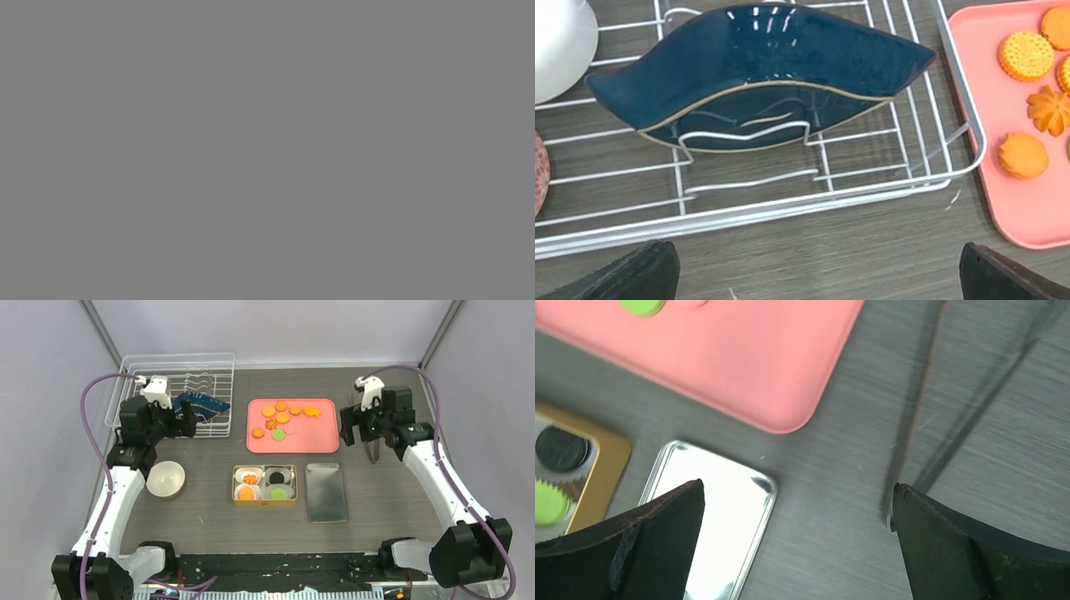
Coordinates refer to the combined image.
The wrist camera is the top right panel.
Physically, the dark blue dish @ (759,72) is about 166 millimeters in length.
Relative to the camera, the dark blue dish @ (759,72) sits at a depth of 262 millimeters.
